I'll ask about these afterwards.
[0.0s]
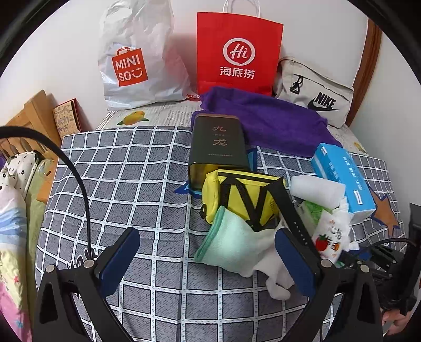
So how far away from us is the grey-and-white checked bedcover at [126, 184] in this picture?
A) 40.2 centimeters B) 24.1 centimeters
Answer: B
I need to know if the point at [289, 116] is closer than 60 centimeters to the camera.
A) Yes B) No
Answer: A
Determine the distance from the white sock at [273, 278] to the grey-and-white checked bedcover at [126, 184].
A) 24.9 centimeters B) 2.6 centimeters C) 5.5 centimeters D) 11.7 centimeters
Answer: A
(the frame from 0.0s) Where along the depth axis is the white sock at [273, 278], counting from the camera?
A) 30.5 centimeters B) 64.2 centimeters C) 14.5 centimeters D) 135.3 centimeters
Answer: C
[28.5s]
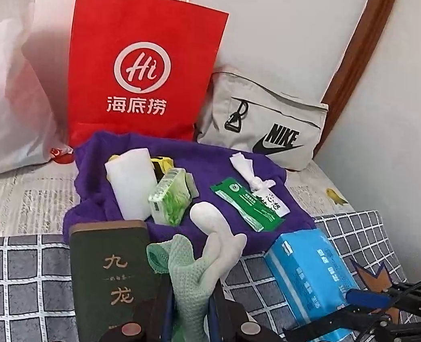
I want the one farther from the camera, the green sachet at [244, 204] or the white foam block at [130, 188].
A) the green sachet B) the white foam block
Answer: A
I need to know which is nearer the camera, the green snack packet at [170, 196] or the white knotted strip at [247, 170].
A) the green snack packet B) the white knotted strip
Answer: A
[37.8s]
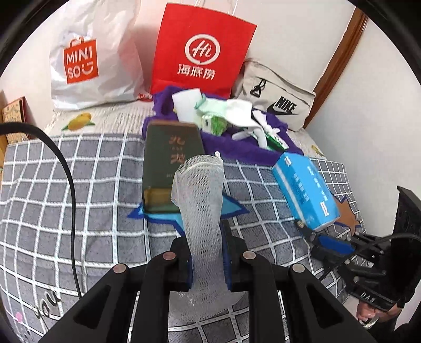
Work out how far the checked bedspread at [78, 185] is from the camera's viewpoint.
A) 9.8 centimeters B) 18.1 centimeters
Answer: B
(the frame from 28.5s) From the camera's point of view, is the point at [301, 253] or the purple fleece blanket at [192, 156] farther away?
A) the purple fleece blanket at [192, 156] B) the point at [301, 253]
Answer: A
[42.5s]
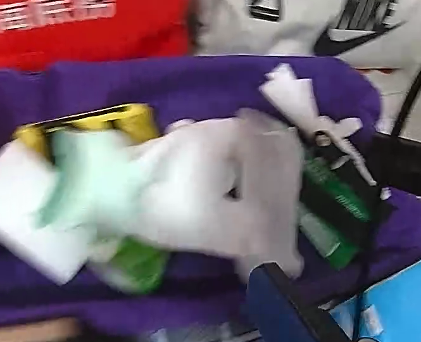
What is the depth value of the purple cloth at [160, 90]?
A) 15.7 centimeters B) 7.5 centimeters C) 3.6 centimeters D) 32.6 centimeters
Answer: D
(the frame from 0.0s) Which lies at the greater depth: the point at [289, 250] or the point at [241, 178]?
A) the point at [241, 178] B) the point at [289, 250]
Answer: A
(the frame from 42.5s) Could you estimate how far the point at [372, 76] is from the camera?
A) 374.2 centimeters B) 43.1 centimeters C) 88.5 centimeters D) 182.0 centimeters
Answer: B
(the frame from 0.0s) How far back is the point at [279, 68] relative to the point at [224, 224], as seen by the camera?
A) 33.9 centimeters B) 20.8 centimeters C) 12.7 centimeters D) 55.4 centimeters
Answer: B
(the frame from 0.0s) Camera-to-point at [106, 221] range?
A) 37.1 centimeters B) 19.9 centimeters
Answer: B
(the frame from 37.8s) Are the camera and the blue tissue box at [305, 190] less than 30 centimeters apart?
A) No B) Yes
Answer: B
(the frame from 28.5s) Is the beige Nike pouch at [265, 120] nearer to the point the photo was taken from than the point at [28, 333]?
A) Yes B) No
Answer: B
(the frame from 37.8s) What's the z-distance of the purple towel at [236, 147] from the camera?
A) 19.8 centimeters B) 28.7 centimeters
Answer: B
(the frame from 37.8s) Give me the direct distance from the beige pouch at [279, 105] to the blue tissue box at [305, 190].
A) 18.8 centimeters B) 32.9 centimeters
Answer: B
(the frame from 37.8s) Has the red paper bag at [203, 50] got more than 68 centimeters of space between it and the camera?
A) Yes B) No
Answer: B
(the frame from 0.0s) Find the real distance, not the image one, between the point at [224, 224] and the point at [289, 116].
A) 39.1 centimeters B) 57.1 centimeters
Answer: A
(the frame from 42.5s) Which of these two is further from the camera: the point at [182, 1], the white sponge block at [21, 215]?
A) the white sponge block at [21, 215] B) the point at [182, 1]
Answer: B
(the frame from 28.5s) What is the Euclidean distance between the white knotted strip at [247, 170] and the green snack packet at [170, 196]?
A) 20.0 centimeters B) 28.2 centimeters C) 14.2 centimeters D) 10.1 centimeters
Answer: A
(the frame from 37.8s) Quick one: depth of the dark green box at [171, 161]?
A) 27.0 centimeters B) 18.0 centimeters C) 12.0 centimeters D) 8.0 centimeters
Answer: B
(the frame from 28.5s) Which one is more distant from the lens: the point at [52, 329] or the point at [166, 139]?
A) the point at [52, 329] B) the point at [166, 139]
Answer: B
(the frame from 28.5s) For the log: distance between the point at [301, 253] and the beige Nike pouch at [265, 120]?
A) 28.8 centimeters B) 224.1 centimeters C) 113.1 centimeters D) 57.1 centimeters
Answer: A
